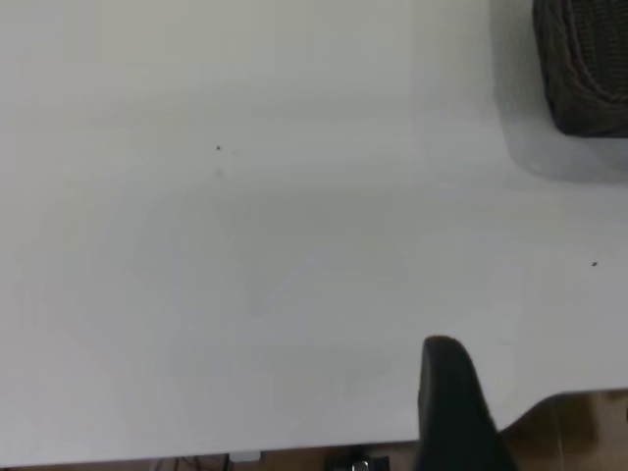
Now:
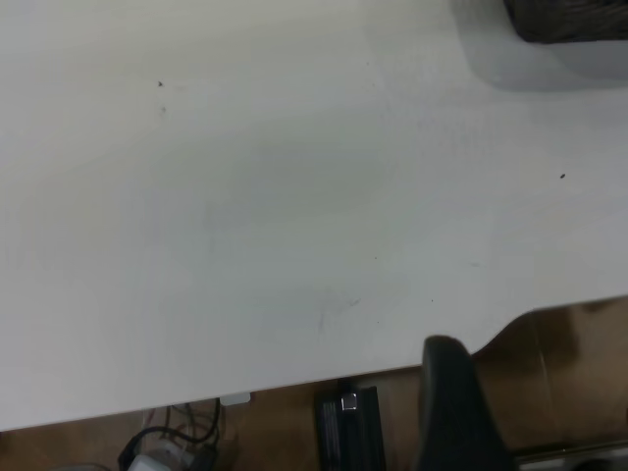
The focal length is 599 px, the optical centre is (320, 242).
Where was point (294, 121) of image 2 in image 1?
[340, 191]
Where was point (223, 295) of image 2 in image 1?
[259, 352]
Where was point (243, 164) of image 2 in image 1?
[289, 227]
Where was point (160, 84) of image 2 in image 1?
[218, 148]
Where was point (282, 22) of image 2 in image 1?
[336, 99]
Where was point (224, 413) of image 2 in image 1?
[232, 468]
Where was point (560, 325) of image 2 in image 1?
[580, 409]
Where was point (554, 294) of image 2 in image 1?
[583, 380]
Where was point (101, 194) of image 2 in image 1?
[154, 245]
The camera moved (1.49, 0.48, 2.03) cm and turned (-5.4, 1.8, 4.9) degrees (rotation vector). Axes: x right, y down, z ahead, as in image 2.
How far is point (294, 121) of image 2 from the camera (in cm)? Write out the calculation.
In image 1: (340, 191)
Lens distortion: small
Corrected for the turn = (340, 191) rotated by (5.4, -1.8, -4.9) degrees = (314, 133)
Parallax in x = 314 - 294 = 20 px
Pixels from centre = 314 - 320 = -6 px
Depth = (focal length × move right - pixels from centre × move ahead) / parallax = (599 × 1.49 - (-6) × 2.03) / 20 = (892.51 - (-12.18)) / 20 = 904.69 / 20 = 45.2 cm
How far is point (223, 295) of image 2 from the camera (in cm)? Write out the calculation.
In image 1: (259, 352)
Lens distortion: small
Corrected for the turn = (259, 352) rotated by (5.4, -1.8, -4.9) degrees = (248, 300)
Parallax in x = 248 - 223 = 25 px
Pixels from centre = 248 - 320 = -72 px
Depth = (focal length × move right - pixels from centre × move ahead) / parallax = (599 × 1.49 - (-72) × 2.03) / 25 = (892.51 - (-146.16)) / 25 = 1038.67 / 25 = 41.5 cm
